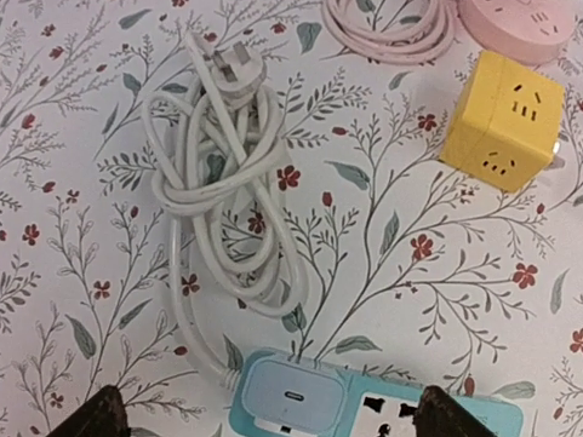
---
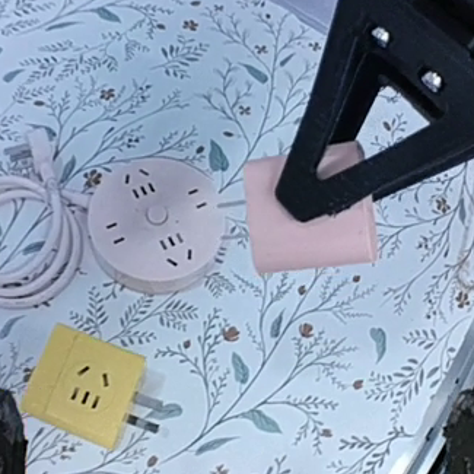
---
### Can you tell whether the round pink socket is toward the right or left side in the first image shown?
Right.

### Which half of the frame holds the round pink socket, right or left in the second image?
Left.

